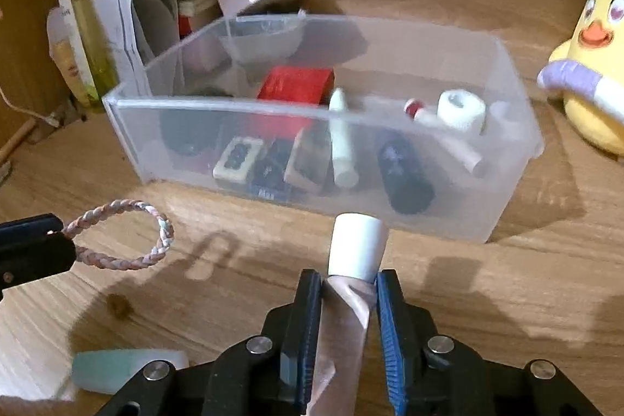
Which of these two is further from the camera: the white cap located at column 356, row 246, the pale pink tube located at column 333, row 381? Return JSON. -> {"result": "white cap"}
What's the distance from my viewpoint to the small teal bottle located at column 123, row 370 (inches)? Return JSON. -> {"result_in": 4.5}
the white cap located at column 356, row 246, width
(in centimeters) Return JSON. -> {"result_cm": 1.9}
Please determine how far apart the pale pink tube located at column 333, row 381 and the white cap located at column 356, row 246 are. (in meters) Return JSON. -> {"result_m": 0.047}
